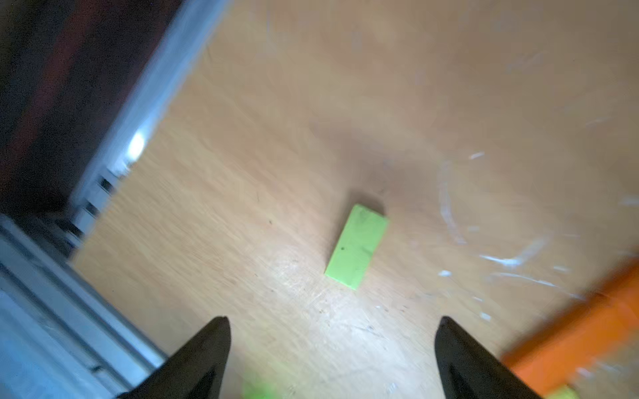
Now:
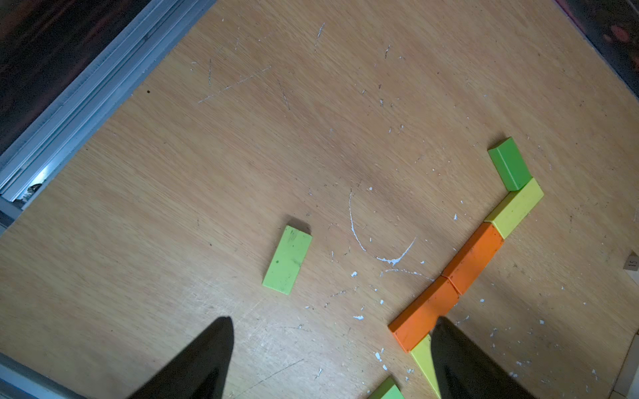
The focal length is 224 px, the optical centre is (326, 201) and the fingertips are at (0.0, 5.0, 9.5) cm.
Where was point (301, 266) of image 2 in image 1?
[373, 257]
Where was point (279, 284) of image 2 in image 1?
[344, 275]
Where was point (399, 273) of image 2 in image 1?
[516, 280]
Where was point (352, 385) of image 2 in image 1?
out of view
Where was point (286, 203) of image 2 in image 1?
[354, 175]
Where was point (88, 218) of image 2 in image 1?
[163, 189]
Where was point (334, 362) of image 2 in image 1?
[411, 381]
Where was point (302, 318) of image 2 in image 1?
[371, 320]
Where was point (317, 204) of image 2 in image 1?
[395, 177]
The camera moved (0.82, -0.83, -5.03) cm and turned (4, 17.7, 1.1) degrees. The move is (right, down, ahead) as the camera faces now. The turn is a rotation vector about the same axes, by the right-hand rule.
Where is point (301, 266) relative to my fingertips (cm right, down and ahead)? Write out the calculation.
In image 1: (373, 257)
Lens distortion: small
Corrected for the turn = (373, 257) rotated by (-4, -17.7, -1.1) degrees = (304, 273)
Disparity in y = 273 − 266 = 7 px, too small to triangulate
Depth ≈ 24.5 cm
Right of the camera ≈ -2.7 cm
Down from the camera ≈ 6.7 cm
Offset = (right, down, depth) − fingertips = (-2.7, 6.7, 24.5) − (0.0, 5.0, 9.5) = (-2.7, 1.7, 15.0) cm
Is that point where the fingertips would close? no
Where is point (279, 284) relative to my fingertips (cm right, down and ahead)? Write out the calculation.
In image 1: (344, 275)
Lens distortion: small, but non-square pixels can throw off triangulation
Depth ≈ 22.7 cm
Right of the camera ≈ -4.8 cm
Down from the camera ≈ 7.8 cm
Offset = (right, down, depth) − fingertips = (-4.8, 7.8, 22.7) − (0.0, 5.0, 9.5) = (-4.8, 2.8, 13.2) cm
Is that point where the fingertips would close? no
